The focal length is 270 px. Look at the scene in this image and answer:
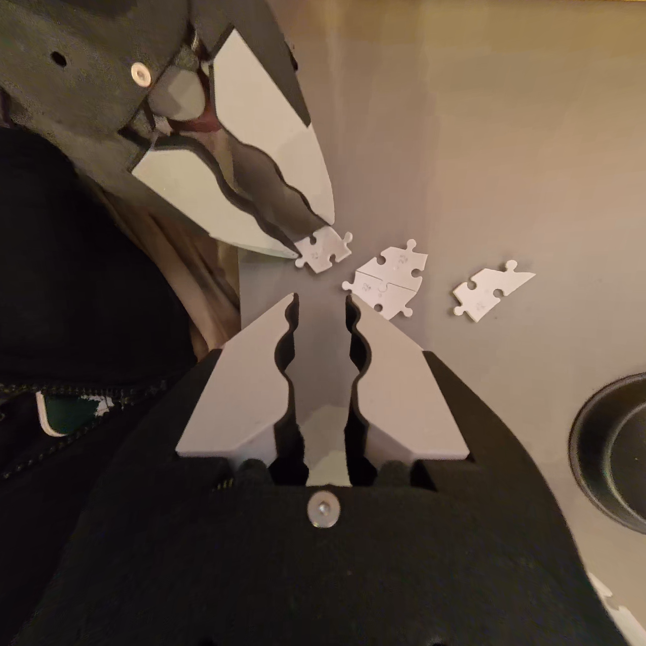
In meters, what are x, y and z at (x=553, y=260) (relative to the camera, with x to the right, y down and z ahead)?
(0.135, -0.036, 0.158)

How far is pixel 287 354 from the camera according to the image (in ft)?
0.342

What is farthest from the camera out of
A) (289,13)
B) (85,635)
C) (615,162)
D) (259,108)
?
(289,13)

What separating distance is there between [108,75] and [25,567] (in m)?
0.194

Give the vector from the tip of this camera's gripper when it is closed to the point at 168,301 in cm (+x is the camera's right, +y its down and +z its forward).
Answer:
(-11.7, -0.1, 5.1)

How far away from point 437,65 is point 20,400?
28.0 centimetres

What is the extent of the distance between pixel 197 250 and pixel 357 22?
0.637 feet

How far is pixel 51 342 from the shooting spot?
4.93 inches

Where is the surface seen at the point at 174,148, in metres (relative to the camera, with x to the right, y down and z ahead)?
(-0.064, -0.075, 0.116)

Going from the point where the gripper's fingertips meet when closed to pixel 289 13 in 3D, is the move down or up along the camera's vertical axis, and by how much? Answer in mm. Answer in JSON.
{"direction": "up", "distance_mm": 194}

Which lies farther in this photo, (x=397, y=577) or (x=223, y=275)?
(x=223, y=275)

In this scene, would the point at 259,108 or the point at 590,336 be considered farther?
the point at 590,336

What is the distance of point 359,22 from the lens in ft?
0.574

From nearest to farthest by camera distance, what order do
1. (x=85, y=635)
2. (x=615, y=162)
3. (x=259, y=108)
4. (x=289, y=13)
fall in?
(x=85, y=635), (x=259, y=108), (x=615, y=162), (x=289, y=13)

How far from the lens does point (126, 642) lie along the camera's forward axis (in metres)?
0.036

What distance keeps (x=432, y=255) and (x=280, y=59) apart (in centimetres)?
12.3

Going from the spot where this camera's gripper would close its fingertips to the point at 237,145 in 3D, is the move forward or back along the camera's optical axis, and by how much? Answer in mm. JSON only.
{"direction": "forward", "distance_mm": 40}

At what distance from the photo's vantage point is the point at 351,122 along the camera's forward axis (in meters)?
0.178

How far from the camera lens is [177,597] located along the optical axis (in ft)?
0.131

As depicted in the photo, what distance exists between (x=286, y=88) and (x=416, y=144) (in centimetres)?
9.5

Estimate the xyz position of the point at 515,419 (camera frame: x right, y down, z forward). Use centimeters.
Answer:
(11.6, 5.8, 16.4)

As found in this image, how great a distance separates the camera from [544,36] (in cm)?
15.6

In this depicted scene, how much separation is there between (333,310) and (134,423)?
134 mm

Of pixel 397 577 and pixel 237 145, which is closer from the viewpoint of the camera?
pixel 397 577

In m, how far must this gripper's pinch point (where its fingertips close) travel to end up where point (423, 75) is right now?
0.154

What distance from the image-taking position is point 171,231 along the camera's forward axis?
0.228m

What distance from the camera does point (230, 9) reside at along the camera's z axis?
9.4 cm
